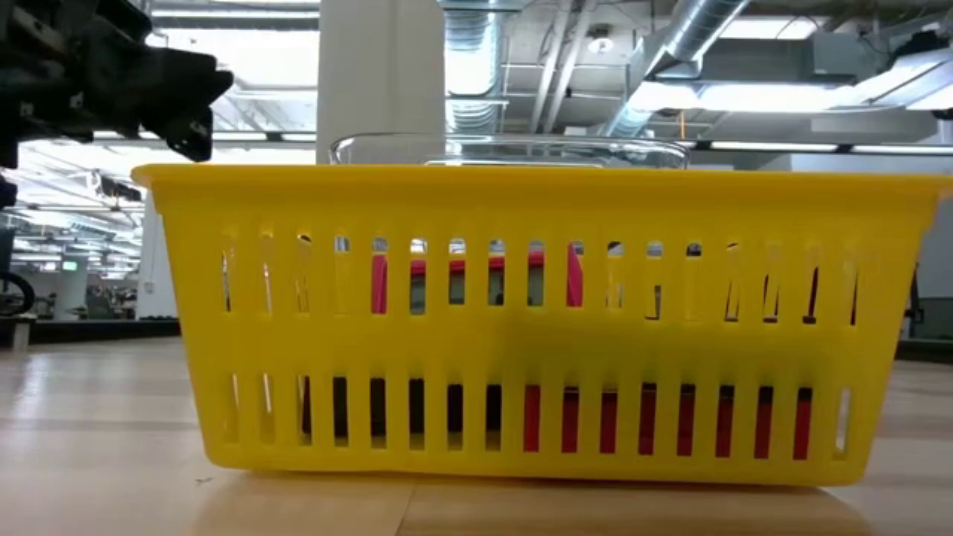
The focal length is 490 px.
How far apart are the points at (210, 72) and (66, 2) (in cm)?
13.1
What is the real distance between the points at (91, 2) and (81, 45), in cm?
6.1
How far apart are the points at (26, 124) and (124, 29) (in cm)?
10.6
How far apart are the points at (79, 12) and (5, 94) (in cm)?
8.2
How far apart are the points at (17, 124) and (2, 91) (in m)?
0.02
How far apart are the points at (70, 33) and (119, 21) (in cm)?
6.1
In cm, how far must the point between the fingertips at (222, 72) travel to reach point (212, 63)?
1.3
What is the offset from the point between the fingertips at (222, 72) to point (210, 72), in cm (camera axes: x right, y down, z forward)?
-0.3, 0.5, -1.2
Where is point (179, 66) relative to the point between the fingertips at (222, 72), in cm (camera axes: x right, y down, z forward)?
-2.3, 0.2, -1.7
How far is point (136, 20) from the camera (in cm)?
40.6
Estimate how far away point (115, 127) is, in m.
0.39
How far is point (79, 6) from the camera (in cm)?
37.0
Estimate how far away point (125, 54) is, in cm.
35.5
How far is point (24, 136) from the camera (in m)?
0.39
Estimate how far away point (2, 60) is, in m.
0.29
